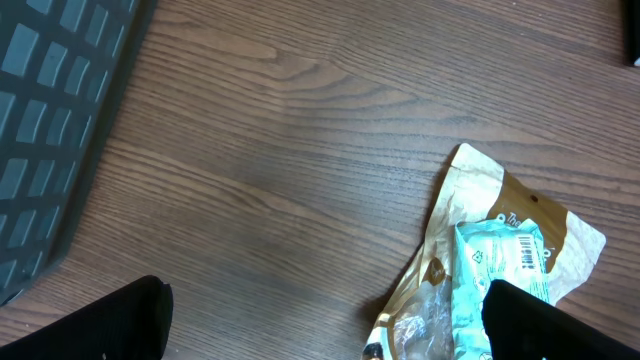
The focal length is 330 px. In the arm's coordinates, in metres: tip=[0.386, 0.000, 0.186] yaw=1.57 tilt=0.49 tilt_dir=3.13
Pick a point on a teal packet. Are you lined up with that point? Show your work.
Teal packet: at (498, 249)
Going straight down, the gripper lands at: (319, 225)
Offset right in the image ~ 0.132 m
Offset up in the image ~ -0.011 m
Image right, in the arm's axes = (cos(yaw), sin(yaw)) = (cos(1.57), sin(1.57)) = (0.001, 1.000)
Image up, in the arm's axes = (-sin(yaw), cos(yaw)) = (-1.000, 0.001)
Move = offset right * image right + offset up * image up = 0.132 * (0.001, 1.000) + (-0.011) * (-1.000, 0.001) = (0.011, 0.132) m
Goal = tip + move = (0.386, 0.000) + (0.011, 0.132) = (0.397, 0.132) m
Distance to move = sqrt(0.011**2 + 0.132**2) = 0.132 m
Lined up (within 0.02 m)? 0.132 >= 0.02, so no
